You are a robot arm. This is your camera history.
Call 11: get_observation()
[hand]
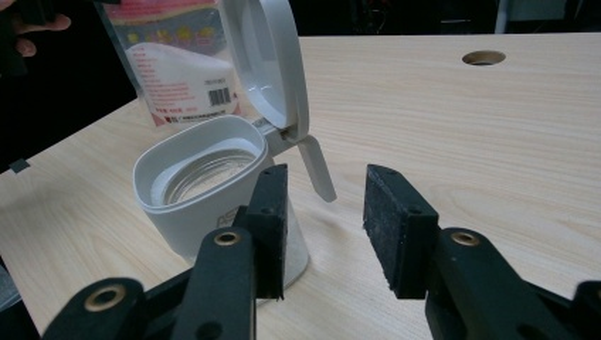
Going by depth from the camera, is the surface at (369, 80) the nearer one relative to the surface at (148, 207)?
No

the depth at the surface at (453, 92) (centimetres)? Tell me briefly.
Roughly 35 centimetres.

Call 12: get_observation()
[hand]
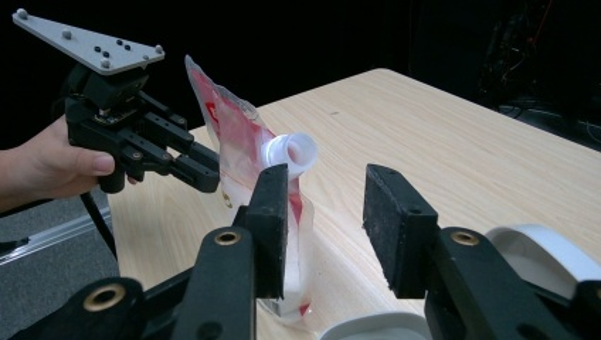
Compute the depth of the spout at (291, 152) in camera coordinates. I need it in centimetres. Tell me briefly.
Roughly 14 centimetres.

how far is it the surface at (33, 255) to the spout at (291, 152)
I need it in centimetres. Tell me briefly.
About 143 centimetres, straight-line.

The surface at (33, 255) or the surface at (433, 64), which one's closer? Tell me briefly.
Pretty sure it's the surface at (33, 255).

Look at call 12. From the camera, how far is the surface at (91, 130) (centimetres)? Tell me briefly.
Looks like 23 centimetres.

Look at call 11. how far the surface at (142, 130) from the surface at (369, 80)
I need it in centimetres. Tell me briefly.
Around 35 centimetres.

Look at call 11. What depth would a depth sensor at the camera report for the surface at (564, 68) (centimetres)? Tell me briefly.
I'd say 34 centimetres.

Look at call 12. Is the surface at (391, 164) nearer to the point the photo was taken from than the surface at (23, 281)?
Yes

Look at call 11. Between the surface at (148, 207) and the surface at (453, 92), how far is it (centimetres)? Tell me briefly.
Close to 34 centimetres.

